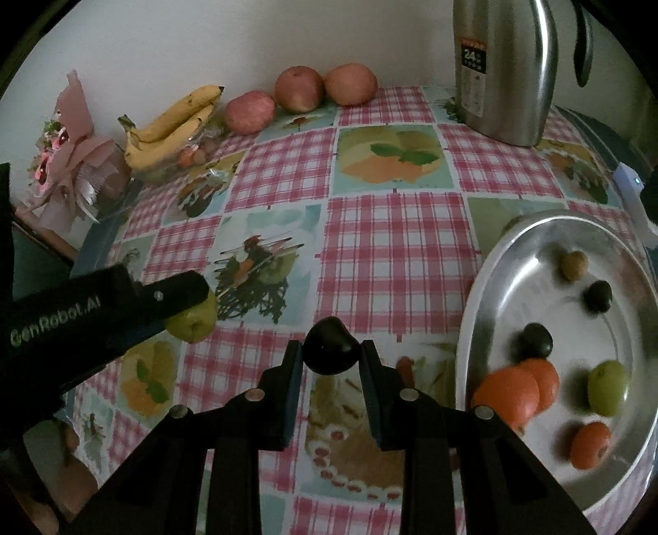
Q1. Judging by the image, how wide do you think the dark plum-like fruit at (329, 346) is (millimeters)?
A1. 26 millimeters

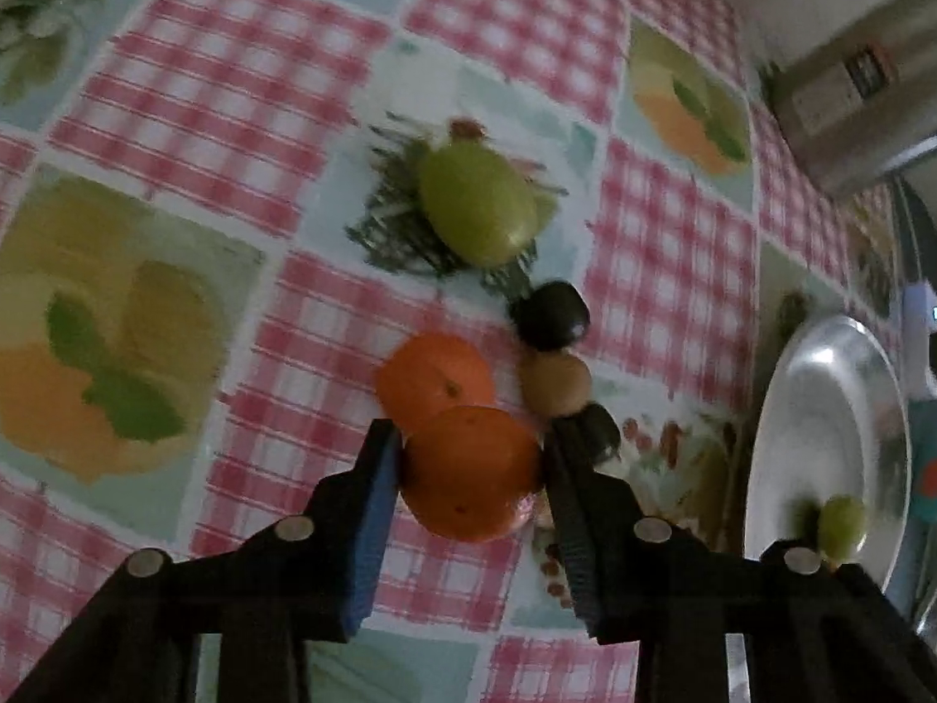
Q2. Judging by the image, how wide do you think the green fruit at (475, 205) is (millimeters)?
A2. 51 millimeters

